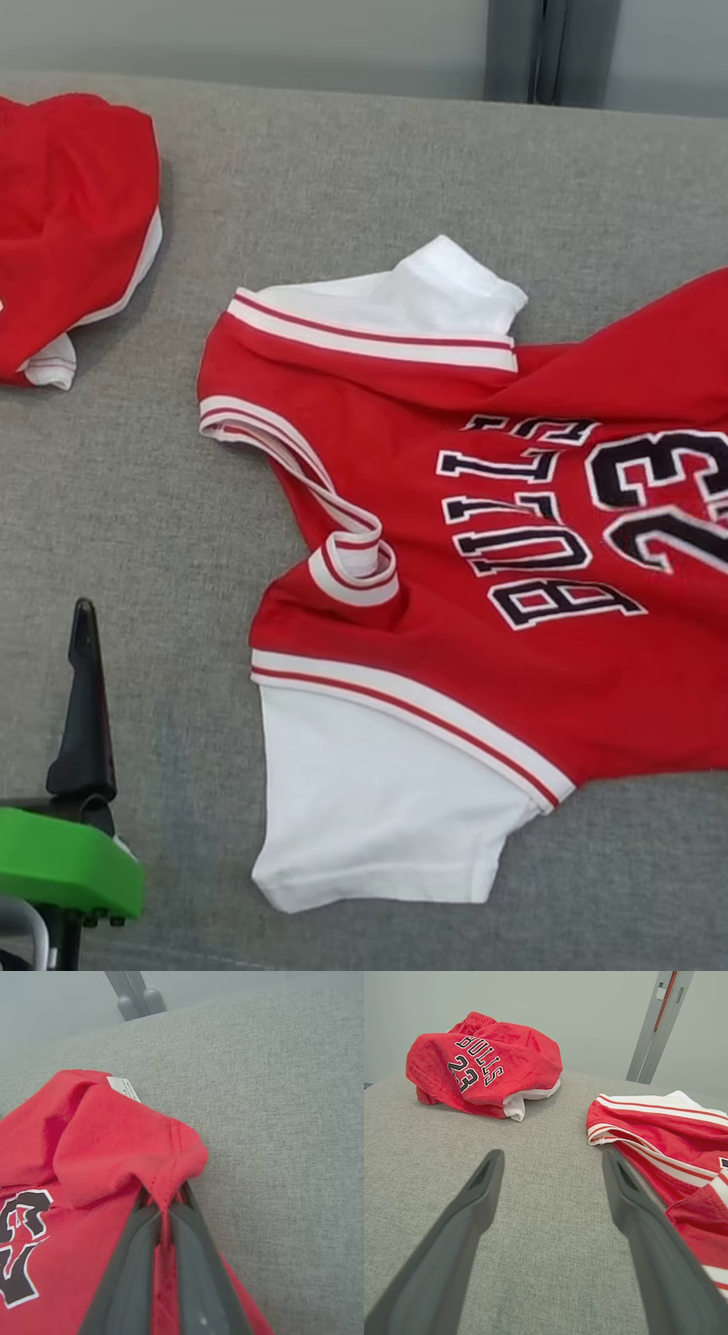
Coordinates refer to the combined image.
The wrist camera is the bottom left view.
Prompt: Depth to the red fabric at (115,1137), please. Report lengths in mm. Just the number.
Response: 149

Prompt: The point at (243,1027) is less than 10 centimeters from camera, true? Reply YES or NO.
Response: NO

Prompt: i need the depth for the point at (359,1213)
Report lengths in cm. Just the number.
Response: 14.0

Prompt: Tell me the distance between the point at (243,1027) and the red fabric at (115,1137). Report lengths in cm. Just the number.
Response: 16.0

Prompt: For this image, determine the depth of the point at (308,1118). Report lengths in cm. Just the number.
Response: 17.0

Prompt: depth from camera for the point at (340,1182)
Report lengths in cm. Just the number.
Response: 14.9

